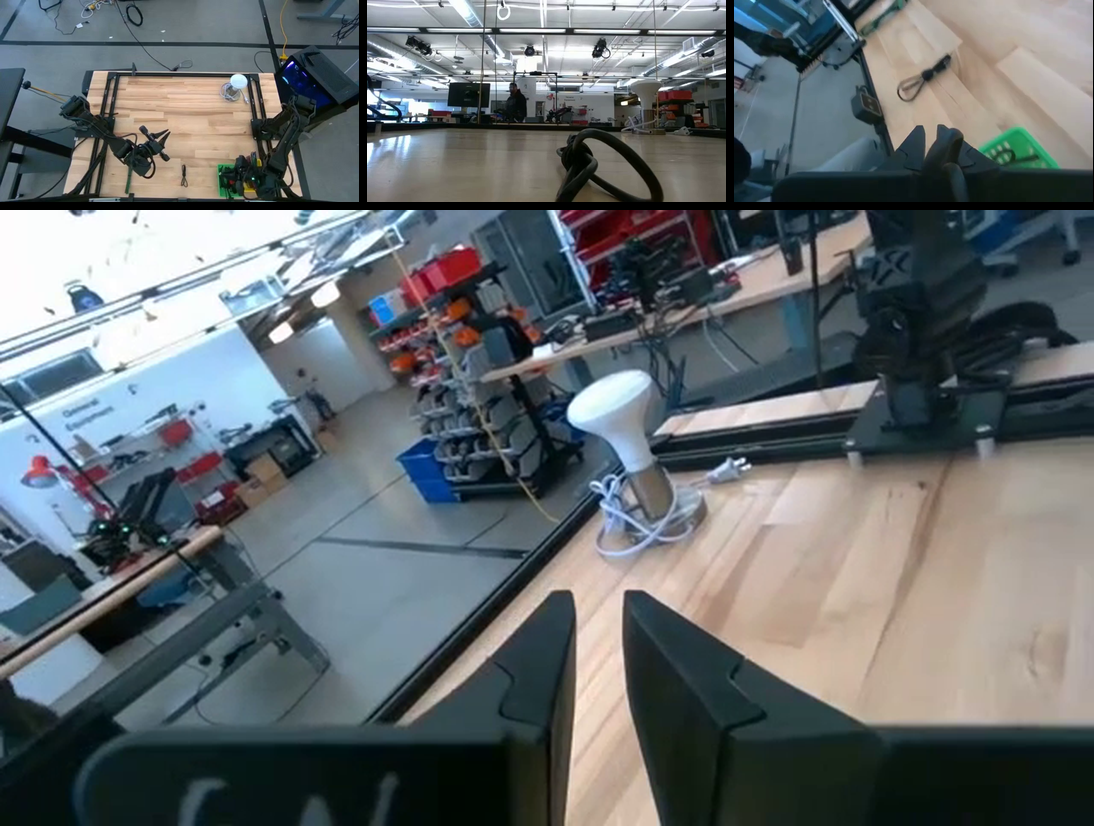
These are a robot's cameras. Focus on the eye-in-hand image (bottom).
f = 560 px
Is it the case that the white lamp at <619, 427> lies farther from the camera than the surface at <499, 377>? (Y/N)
N

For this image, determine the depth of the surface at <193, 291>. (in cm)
Approximately 471.7 cm.

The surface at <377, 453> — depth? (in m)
That's 5.650 m.

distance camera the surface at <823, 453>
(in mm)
Maybe 596 mm.

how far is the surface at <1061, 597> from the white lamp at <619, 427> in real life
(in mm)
363 mm

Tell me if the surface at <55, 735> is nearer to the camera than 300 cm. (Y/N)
Y

